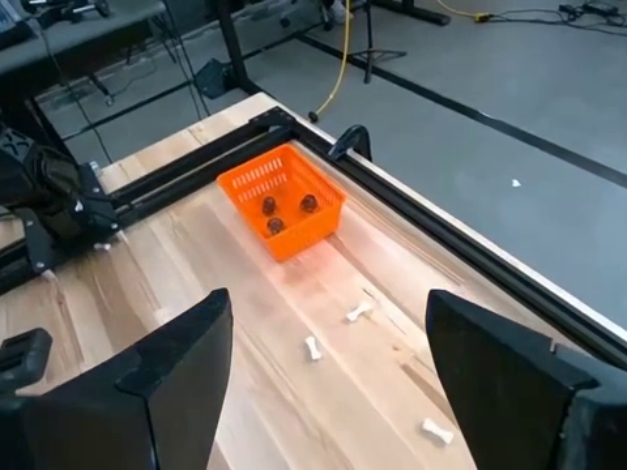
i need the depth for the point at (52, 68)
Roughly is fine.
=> 0.80m
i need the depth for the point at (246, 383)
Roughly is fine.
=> 0.42m
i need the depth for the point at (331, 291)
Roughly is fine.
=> 0.48m
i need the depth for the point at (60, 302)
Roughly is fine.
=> 0.53m
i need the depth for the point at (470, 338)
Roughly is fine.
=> 0.08m
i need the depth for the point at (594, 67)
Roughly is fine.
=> 2.26m
